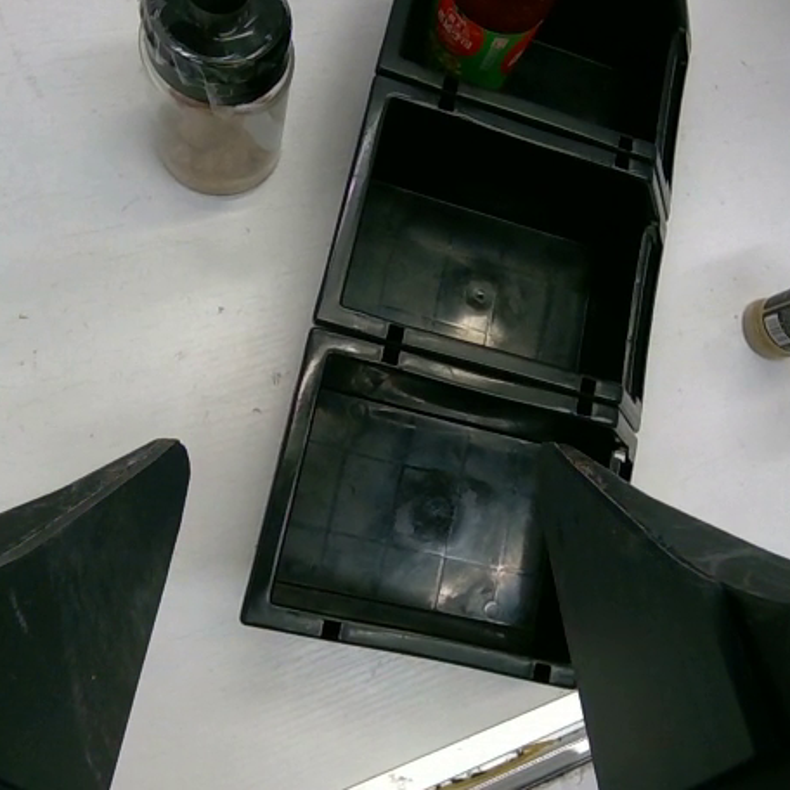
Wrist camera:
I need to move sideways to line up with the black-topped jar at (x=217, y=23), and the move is 5.9 cm left.
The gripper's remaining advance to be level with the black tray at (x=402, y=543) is 7.5 cm.
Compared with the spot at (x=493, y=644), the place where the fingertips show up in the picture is higher.
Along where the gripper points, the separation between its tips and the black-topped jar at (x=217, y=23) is 18.3 cm.
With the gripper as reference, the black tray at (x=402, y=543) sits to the right.
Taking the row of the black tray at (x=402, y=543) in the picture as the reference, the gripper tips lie above it.
